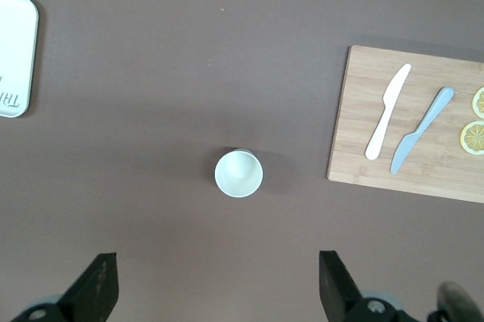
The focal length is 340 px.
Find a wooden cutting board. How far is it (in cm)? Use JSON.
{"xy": [363, 95], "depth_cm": 58.6}
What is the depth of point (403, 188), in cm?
60.5
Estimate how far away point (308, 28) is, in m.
0.588
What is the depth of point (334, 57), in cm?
59.1
